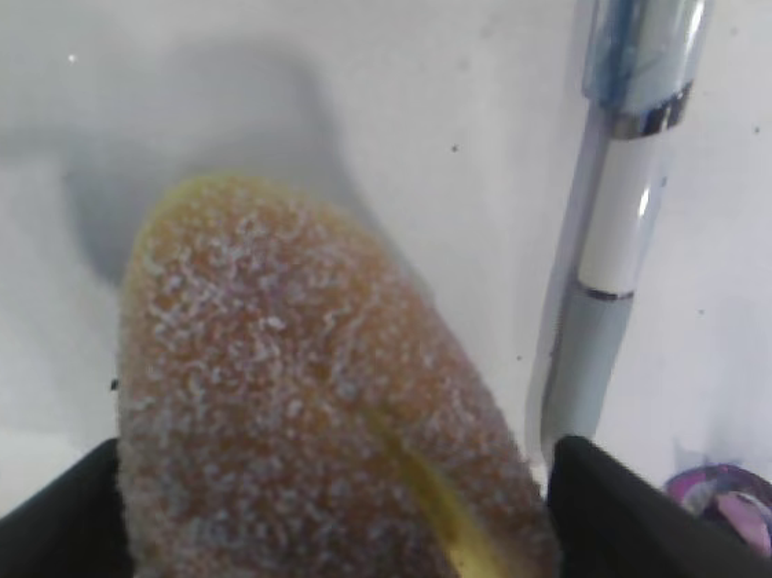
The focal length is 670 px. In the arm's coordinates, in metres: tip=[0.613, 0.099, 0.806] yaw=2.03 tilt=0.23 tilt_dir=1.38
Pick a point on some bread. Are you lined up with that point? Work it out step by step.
Bread: at (333, 501)
Going straight down, the gripper lands at: (321, 396)
Gap right in the picture ≈ -0.008 m
Gap up in the picture ≈ 0.025 m (measured parallel to the ground, though from here the point appears below the landing spot)
Picture right, in the arm's axes = (cos(yaw), sin(yaw)) = (cos(2.03), sin(2.03)) = (-0.443, 0.896)
Picture up, in the arm's axes = (-sin(yaw), cos(yaw)) = (-0.896, -0.443)
Move = gap right · picture right + gap up · picture up = -0.008 · (-0.443, 0.896) + 0.025 · (-0.896, -0.443) = (-0.019, -0.018) m
Target = tip + move = (0.613, 0.099) + (-0.019, -0.018) = (0.594, 0.081) m
Distance to move = √((-0.019)² + (-0.018)²) = 0.026 m
Lined up (within 0.02 m)? 0.026 ≥ 0.02, so no
